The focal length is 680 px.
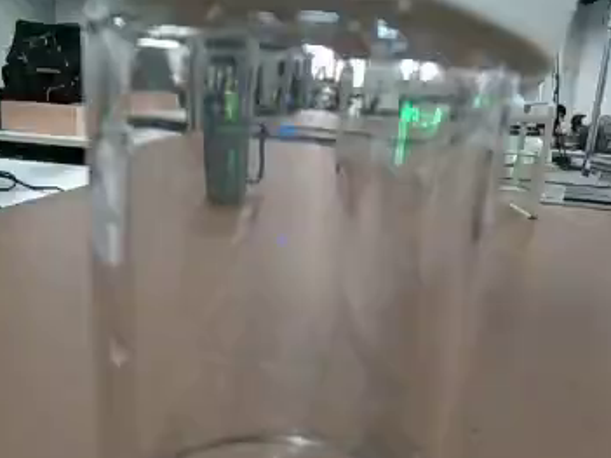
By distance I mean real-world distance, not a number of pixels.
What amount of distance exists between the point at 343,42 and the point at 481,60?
0.02m

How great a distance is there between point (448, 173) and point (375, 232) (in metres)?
0.01

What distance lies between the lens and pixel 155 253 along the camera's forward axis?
0.290ft

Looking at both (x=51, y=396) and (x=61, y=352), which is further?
(x=61, y=352)

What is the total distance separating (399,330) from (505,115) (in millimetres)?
32

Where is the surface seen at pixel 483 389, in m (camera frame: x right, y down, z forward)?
(0.096, 0.087, 0.356)

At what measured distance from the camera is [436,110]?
0.282 ft

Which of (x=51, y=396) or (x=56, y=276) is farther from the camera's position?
(x=56, y=276)

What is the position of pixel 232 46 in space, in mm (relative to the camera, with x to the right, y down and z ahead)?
(-9, -21, 82)

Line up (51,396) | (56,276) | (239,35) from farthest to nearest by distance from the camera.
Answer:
(56,276), (51,396), (239,35)

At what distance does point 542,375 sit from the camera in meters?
0.38

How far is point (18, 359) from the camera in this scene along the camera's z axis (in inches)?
13.56

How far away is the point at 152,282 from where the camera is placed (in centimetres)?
8.9

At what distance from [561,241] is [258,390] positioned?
0.86 m

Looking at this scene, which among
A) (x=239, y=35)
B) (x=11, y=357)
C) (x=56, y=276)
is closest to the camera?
(x=239, y=35)

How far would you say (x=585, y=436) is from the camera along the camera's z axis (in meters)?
0.31

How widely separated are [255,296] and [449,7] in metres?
0.04

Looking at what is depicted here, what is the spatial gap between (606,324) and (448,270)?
1.520 feet

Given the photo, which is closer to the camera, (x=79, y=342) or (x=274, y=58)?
(x=274, y=58)

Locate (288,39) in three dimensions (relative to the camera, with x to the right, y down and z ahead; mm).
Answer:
(-2, -22, 81)

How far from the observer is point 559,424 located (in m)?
0.32

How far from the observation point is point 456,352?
0.327 ft

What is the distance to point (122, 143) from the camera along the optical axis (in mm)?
88
